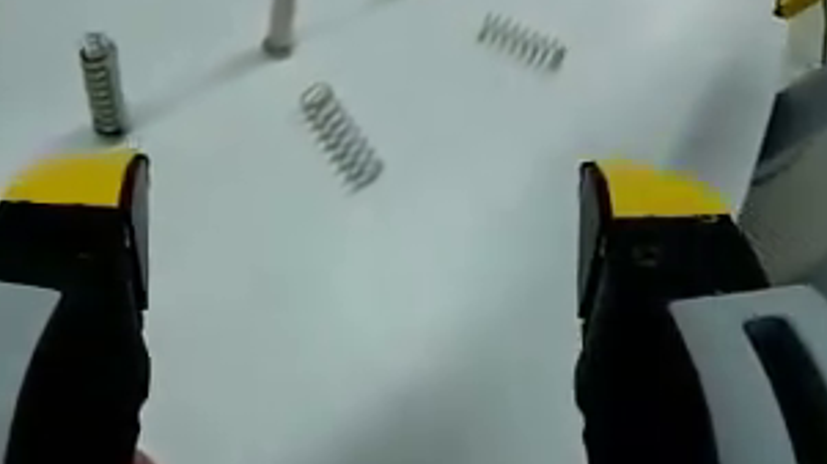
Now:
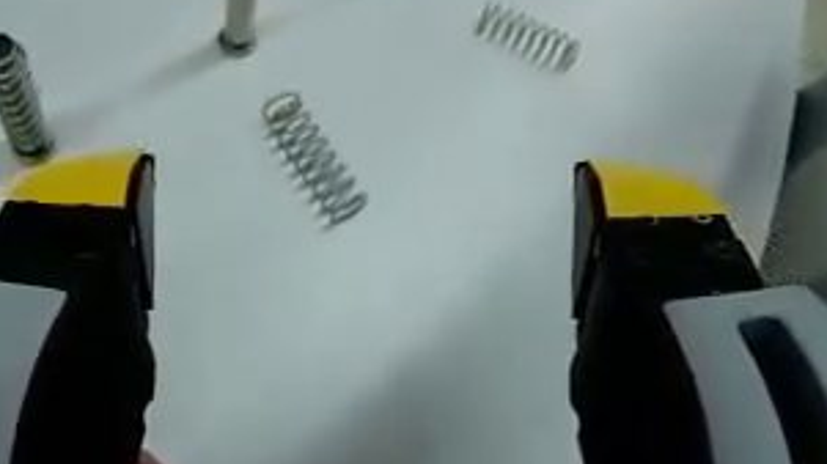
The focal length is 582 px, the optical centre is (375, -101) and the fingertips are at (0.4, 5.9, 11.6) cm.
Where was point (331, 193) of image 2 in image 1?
[355, 165]
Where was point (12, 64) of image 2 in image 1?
[106, 56]
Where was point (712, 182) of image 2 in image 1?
[711, 182]
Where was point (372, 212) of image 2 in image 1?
[389, 181]
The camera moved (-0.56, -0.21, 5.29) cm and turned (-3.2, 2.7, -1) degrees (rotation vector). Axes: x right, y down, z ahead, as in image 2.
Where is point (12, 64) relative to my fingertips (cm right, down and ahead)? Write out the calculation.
In image 1: (106, 56)
Lens distortion: too large to triangulate
Depth ≈ 14.1 cm
Right of the camera ≈ -10.6 cm
Down from the camera ≈ 4.8 cm
From the fingertips = (right, down, depth) − fingertips = (-10.6, 4.8, 14.1) − (0.4, 5.9, 11.6) = (-11.0, -1.1, 2.5) cm
Would the fingertips close on that exact spot? no
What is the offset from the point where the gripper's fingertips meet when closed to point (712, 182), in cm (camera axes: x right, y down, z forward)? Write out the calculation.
In image 1: (711, 182)
Lens distortion: too large to triangulate
Depth ≈ 22.1 cm
Right of the camera ≈ 16.2 cm
Down from the camera ≈ 13.6 cm
From the fingertips = (right, down, depth) − fingertips = (16.2, 13.6, 22.1) − (0.4, 5.9, 11.6) = (15.8, 7.7, 10.5) cm
Would the fingertips close on that exact spot? no
